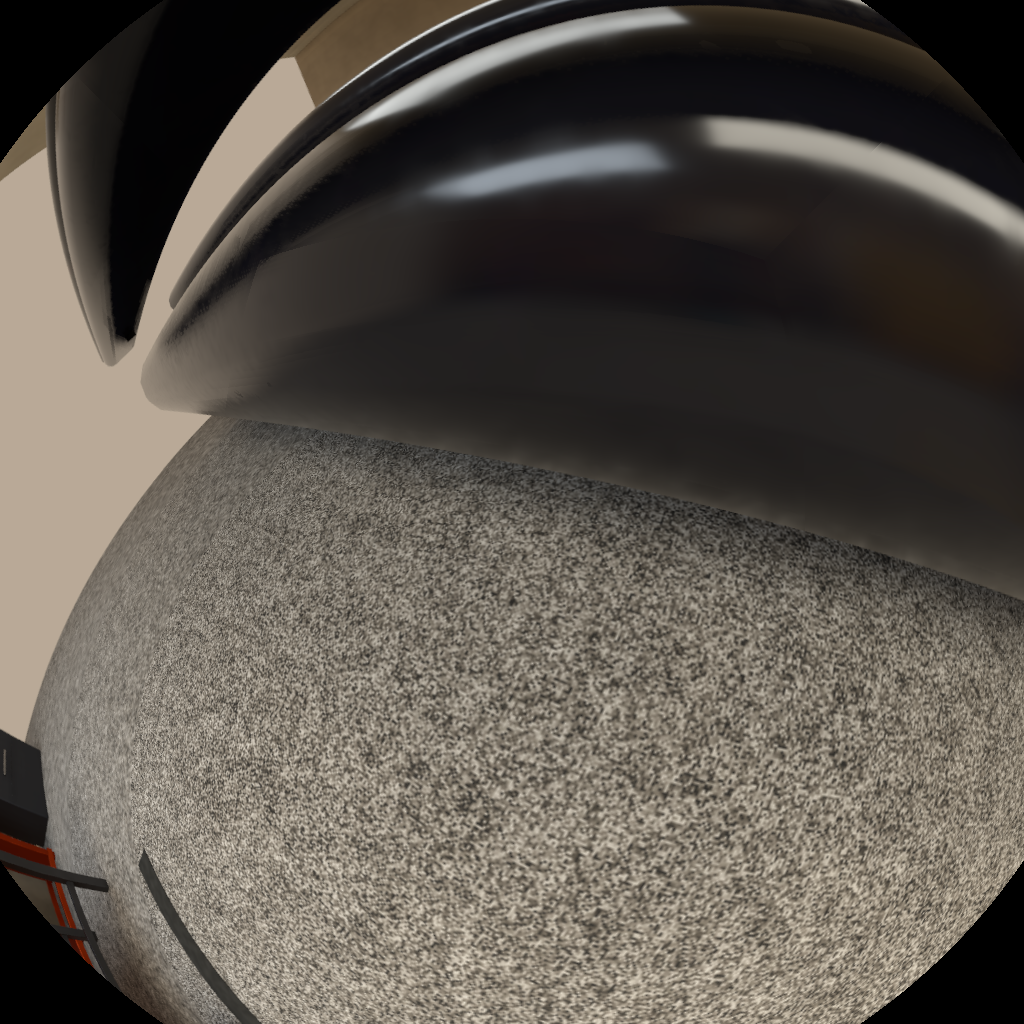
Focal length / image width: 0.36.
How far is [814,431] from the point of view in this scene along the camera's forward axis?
15.7 centimetres

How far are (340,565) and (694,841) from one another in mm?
1255

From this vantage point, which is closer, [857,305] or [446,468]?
[857,305]

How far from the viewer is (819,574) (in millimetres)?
720

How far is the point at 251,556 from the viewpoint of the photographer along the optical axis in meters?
1.333

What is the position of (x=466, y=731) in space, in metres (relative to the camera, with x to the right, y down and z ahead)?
(-0.103, 0.496, 0.740)

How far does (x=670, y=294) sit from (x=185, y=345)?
3.284 feet

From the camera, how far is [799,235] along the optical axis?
3.89 inches

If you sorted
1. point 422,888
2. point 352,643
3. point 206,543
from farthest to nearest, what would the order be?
point 206,543
point 352,643
point 422,888

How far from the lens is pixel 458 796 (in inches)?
25.33

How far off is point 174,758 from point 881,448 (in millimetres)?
1893

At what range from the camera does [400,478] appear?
136.0 cm

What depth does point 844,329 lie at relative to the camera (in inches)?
4.37

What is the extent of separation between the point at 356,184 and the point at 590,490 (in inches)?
38.79

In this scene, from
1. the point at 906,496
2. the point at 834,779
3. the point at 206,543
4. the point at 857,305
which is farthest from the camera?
the point at 206,543

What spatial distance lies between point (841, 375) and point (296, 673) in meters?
1.276

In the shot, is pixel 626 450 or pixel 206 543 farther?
pixel 206 543

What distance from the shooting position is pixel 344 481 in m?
1.456

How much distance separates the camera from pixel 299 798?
0.674 meters

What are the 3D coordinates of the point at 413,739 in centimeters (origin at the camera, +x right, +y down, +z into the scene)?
(-23.3, 53.8, 75.0)

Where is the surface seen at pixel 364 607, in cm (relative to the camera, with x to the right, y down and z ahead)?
(-43.9, 28.4, 102.8)

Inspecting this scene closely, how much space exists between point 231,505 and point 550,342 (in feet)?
7.049

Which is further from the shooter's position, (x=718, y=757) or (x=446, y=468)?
(x=446, y=468)
